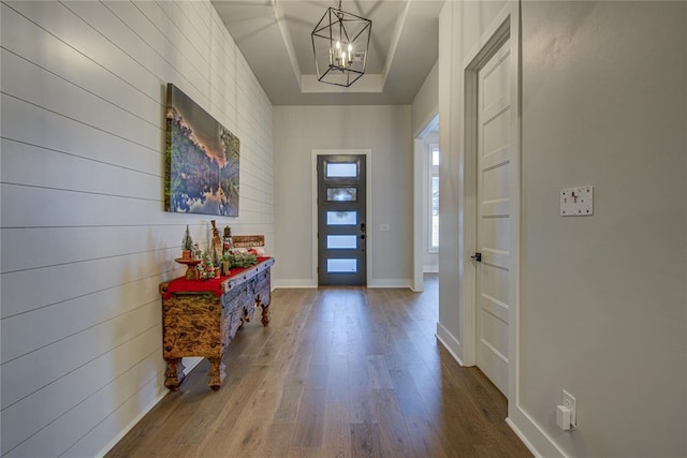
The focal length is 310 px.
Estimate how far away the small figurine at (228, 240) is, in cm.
276.6
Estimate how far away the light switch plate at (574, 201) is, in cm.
123.0
